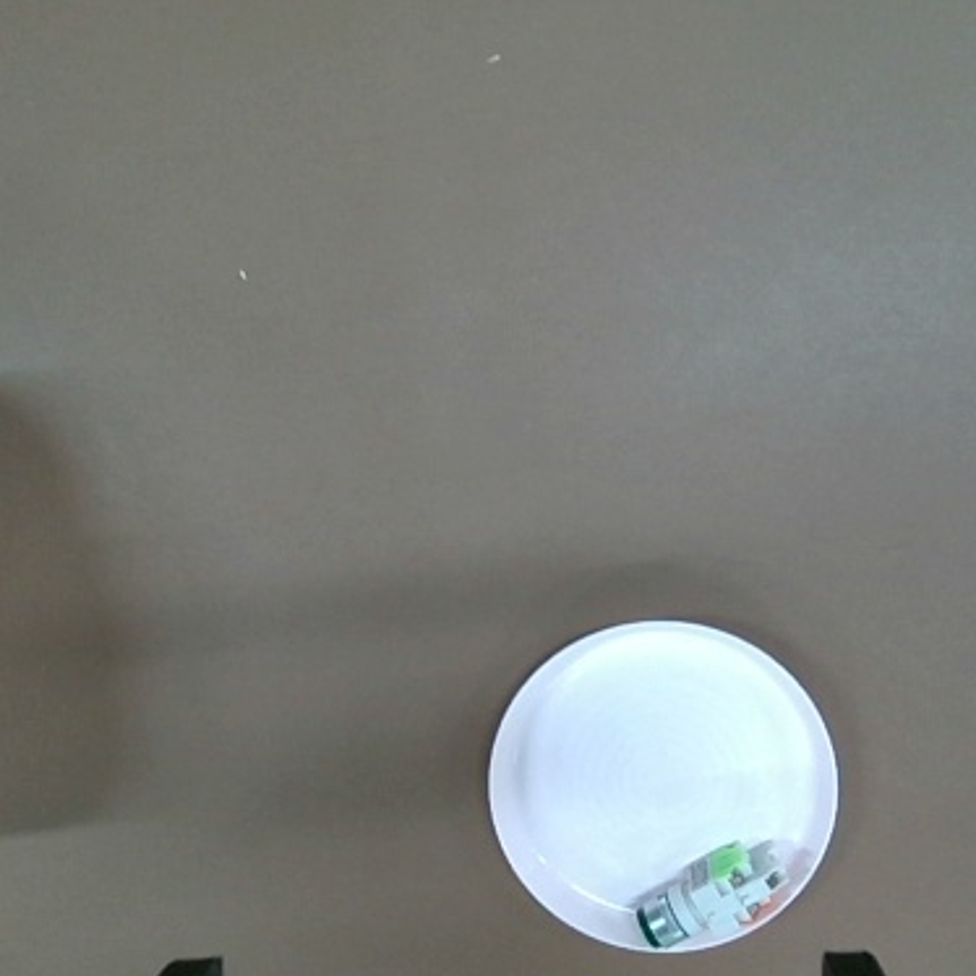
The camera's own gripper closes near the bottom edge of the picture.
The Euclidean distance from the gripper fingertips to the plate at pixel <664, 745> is 39 cm.
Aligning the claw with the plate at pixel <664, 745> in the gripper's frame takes 5 cm right and 6 cm down.
